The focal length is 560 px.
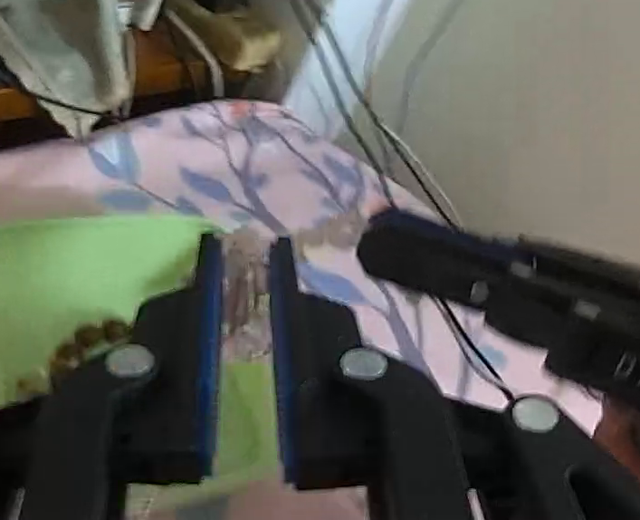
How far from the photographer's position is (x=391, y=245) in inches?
6.84

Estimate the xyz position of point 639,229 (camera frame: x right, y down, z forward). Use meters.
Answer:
(0.335, -0.012, 0.517)

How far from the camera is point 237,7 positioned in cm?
52.7

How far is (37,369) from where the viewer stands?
0.933ft

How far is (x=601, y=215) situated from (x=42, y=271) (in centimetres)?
52.1

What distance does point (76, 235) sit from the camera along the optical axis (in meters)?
0.308

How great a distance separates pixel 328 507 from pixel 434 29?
50.1 cm

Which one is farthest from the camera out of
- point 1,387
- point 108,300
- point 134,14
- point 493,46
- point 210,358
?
point 493,46

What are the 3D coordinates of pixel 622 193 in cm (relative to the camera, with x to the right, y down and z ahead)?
(31.5, -5.1, 51.7)

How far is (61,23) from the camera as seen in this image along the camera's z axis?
0.358m

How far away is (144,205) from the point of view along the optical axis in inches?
16.32

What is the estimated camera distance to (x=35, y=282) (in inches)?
12.12

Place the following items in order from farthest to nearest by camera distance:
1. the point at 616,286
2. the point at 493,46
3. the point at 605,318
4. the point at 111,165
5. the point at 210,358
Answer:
the point at 493,46
the point at 111,165
the point at 616,286
the point at 605,318
the point at 210,358

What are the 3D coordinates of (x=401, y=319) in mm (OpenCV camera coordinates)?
(65, 49, 443)

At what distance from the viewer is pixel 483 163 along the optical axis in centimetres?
60.5

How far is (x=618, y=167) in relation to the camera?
0.511 m

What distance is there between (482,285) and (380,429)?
90mm

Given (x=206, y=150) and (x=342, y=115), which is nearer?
(x=206, y=150)

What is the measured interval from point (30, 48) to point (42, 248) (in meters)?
0.178

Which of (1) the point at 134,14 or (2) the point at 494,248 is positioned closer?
(2) the point at 494,248

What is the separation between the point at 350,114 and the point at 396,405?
0.638 metres

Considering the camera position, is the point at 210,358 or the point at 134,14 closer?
the point at 210,358

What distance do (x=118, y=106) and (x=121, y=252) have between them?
0.500 ft
